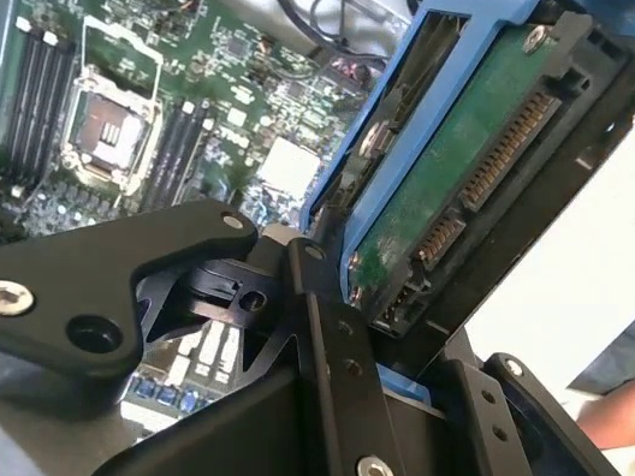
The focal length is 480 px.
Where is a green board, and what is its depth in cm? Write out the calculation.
Location: (497, 90)
Endpoints: (363, 290), (522, 51)
Apparent span = sqrt((522 - 363)^2 + (290 - 51)^2) = 287 px
Actual span: about 6.1 cm
Distance from the camera = focal length * actual span / apparent span = 480 * 6.1 / 287 = 10.2 cm
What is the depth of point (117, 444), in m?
0.065
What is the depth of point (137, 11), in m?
0.390
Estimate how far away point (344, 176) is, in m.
0.160
